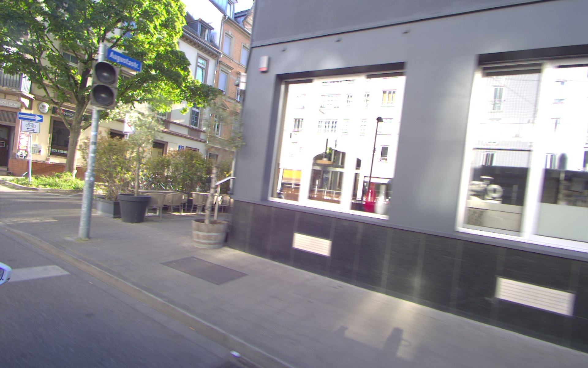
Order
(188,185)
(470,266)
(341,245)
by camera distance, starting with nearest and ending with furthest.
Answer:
(470,266), (341,245), (188,185)

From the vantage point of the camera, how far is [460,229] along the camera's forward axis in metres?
4.31

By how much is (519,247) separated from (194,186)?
11.0m

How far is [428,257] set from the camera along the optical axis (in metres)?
4.19

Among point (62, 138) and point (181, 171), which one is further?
point (62, 138)

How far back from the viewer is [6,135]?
17.2 m

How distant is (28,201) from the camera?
382 inches

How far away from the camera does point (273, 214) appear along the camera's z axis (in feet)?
18.0

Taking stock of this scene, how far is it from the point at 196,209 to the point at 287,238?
308 inches

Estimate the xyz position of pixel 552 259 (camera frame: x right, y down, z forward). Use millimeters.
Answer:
(2984, 744, 3500)

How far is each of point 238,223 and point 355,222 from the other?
2381mm

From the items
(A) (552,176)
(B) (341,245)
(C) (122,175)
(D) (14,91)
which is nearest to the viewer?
(B) (341,245)

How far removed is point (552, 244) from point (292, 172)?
4.42 m

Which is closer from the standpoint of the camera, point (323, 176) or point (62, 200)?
point (62, 200)

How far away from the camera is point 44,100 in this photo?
13.5 metres

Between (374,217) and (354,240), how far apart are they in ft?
1.68

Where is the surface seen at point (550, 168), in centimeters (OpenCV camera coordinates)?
(614, -54, 726)

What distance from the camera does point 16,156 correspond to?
1628cm

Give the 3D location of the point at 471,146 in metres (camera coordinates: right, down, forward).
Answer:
(2.50, -0.63, 4.30)

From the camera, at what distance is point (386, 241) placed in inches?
174

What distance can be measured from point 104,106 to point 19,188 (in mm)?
10030

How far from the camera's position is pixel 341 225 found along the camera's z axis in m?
4.82
